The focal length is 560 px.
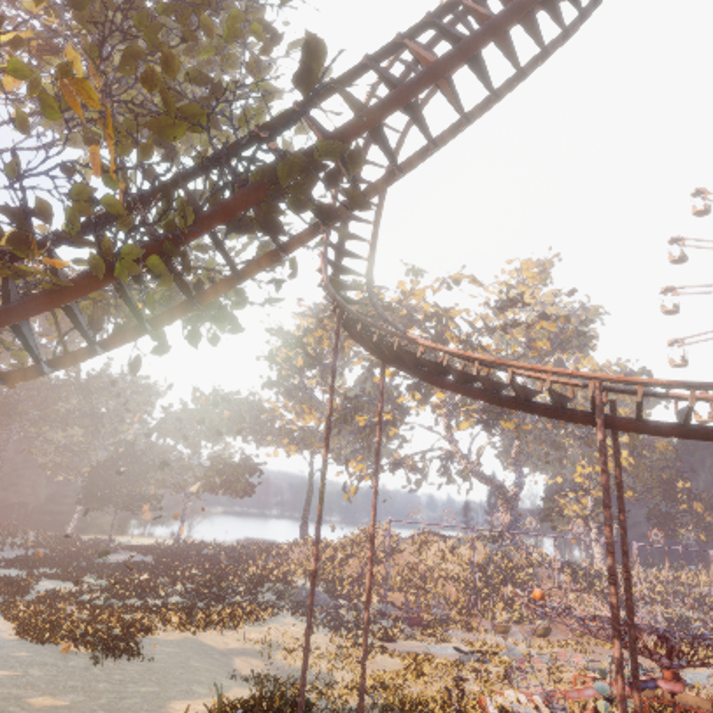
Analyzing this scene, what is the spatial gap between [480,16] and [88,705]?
779 inches

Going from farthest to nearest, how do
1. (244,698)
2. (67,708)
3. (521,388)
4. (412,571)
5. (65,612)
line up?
(412,571) → (65,612) → (244,698) → (67,708) → (521,388)

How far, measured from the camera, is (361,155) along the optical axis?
315 inches

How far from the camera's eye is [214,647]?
80.4 ft

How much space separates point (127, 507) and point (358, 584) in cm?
2203

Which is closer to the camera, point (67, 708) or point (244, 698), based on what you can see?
point (67, 708)

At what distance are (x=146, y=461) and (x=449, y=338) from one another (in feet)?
99.0

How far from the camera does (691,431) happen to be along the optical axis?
12.8 m

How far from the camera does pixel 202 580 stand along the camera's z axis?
39.2m

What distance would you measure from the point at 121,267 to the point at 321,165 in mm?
3517

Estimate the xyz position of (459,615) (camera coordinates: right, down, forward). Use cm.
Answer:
(719, 1787, 4259)

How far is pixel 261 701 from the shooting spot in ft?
57.9

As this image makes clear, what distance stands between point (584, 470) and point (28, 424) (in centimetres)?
6462

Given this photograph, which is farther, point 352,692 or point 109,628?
point 109,628

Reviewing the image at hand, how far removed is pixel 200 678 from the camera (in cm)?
2015

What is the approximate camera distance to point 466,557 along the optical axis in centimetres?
5023

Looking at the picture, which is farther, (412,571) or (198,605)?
(412,571)

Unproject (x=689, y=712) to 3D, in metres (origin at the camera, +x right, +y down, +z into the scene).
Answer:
(12.54, 13.18, 23.57)

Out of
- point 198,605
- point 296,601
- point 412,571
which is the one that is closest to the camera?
point 198,605

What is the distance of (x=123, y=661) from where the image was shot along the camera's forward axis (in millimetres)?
20480

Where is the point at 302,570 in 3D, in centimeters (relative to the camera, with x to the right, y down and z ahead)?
(-471, 1753, 4989)

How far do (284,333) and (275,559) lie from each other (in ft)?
96.0

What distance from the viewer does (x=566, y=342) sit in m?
62.4
